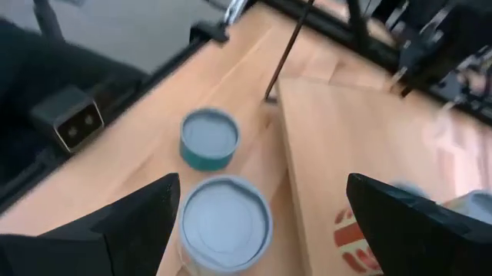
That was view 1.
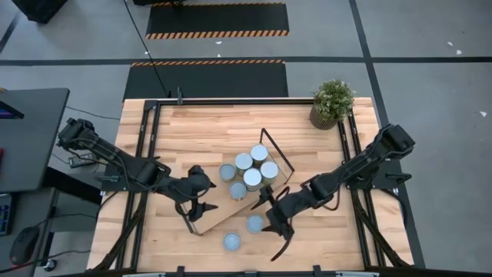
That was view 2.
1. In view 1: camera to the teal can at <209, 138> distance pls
roughly 26.2cm
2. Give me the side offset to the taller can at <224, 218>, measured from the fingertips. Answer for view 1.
left: 2.4cm
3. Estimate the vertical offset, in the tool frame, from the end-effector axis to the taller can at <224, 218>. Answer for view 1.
down: 5.6cm
